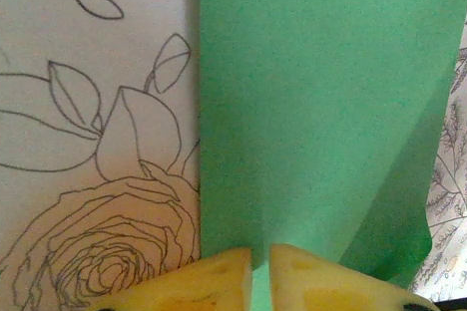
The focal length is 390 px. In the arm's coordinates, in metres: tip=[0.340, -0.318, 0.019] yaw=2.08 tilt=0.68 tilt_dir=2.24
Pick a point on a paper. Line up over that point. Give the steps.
Paper: at (318, 102)
Going straight down, the gripper lands at: (254, 260)
Error right in the picture ~ 0.017 m
Error up in the picture ~ 0.037 m
Picture right, in the arm's axes = (cos(yaw), sin(yaw)) = (cos(2.08), sin(2.08)) = (-0.487, 0.873)
Picture up, in the arm's axes = (-sin(yaw), cos(yaw)) = (-0.873, -0.487)
Move = error right * picture right + error up * picture up = 0.017 * (-0.487, 0.873) + 0.037 * (-0.873, -0.487) = (-0.041, -0.003) m
Target = tip + move = (0.340, -0.318) + (-0.041, -0.003) = (0.299, -0.321) m
Length of the move = sqrt((-0.041)**2 + (-0.003)**2) = 0.041 m
Lined up before the move (within 0.02 m)? 0.041 >= 0.02, so no
